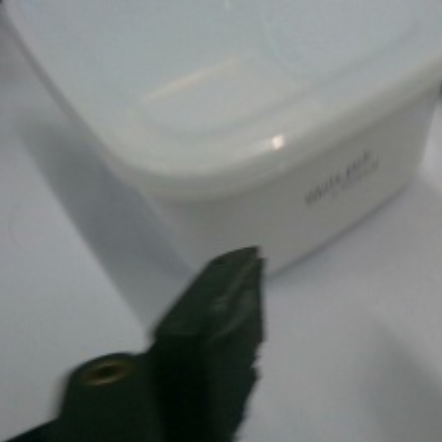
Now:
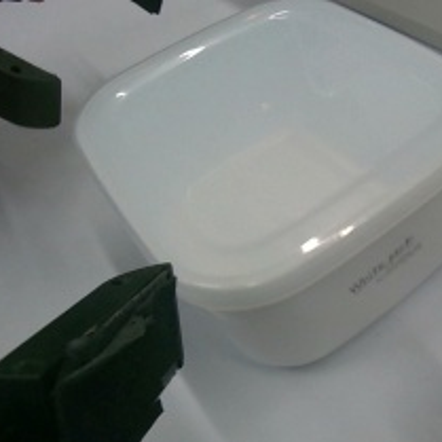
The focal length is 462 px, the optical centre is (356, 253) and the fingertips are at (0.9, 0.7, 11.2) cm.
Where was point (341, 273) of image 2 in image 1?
[297, 176]
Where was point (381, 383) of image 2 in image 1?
[330, 314]
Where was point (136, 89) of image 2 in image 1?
out of view
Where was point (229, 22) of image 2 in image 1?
out of view
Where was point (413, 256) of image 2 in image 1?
[369, 176]
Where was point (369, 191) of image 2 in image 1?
[327, 95]
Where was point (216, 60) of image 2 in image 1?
out of view
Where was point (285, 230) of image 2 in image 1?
[238, 122]
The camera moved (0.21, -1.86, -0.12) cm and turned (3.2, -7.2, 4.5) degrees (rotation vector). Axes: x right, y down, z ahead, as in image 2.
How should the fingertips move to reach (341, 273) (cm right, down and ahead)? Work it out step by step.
Match in image 1: (297, 176)
Lens distortion: small
Corrected for the turn = (297, 176) rotated by (-3.2, 7.2, -4.5) degrees = (351, 205)
Shift in y = 205 - 273 = -68 px
Pixels from centre = 205 - 253 = -48 px
Depth = (focal length · move down - pixels from centre · move ahead) / shift = (462 · (-1.86) - (-48) · (-0.12)) / (-68) = (-859.32 - 5.76) / (-68) = -865.08 / (-68) = 12.7 cm
Right of the camera = (x - centre x) · depth / focal length = (341 - 356) · 12.7 / 462 = -0.4 cm
Down from the camera = (y - centre y) · depth / focal length = (273 - 253) · 12.7 / 462 = 0.5 cm
Offset = (right, down, depth) - fingertips = (-0.4, 0.5, 12.7) - (0.9, 0.7, 11.2) = (-1.3, -0.2, 1.5) cm
Between the fingers? maybe
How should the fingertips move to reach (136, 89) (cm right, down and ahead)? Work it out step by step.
Match in image 1: out of view, so can't triangulate
Depth by eye ≈ 16.6 cm
Right of the camera = (x - centre x) · depth / focal length = (136 - 356) · 16.6 / 462 = -7.9 cm
Down from the camera = (y - centre y) · depth / focal length = (89 - 253) · 16.6 / 462 = -5.9 cm
Offset = (right, down, depth) - fingertips = (-7.9, -5.9, 16.6) - (0.9, 0.7, 11.2) = (-8.8, -6.6, 5.4) cm
Between the fingers? no
